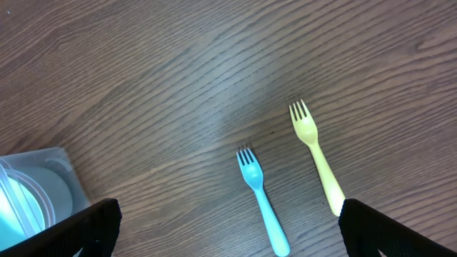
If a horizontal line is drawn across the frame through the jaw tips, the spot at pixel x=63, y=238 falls below it.
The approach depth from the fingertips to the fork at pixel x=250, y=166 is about 17.6 cm.
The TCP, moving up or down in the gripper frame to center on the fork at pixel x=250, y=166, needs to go 9.6 cm down.
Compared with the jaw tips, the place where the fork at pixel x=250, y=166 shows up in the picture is higher.
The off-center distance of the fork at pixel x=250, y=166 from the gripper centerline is 2.9 cm right.
